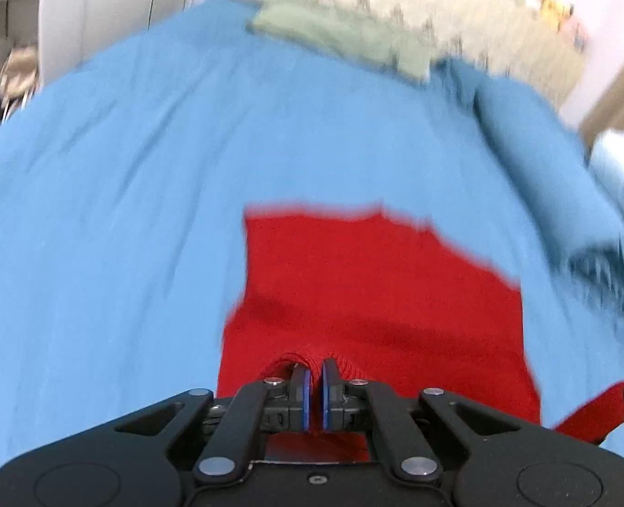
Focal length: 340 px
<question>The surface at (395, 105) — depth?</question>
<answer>Approximately 87.8 cm.</answer>
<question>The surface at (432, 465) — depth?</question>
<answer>Approximately 5.5 cm.</answer>
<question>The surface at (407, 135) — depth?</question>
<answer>Approximately 77.5 cm.</answer>
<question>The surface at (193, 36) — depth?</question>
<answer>Approximately 79.2 cm.</answer>
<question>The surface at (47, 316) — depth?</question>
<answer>Approximately 27.0 cm.</answer>
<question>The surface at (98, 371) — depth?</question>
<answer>Approximately 25.9 cm.</answer>
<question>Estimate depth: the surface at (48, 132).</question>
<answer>40.9 cm.</answer>
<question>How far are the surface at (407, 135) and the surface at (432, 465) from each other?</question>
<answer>Just about 82.0 cm.</answer>
